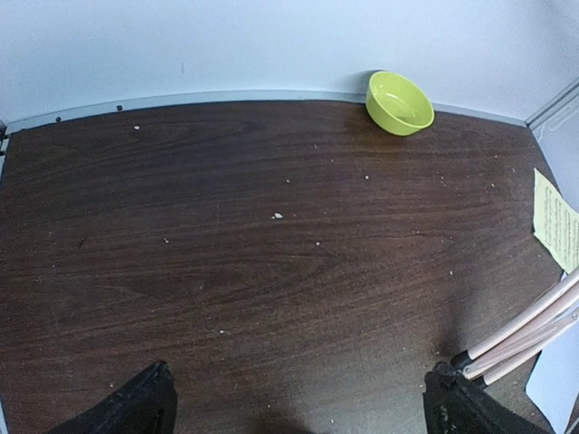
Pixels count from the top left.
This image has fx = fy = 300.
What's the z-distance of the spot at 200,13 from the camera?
~0.279 metres.
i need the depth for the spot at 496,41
~0.382 metres.
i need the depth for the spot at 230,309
~0.296 metres.
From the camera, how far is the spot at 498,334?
~0.294 metres.
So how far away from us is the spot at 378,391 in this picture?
~0.303 metres.
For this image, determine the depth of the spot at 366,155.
~0.415 metres.
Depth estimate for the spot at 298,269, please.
~0.330 metres.
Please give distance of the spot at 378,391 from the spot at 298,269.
~0.170 metres.
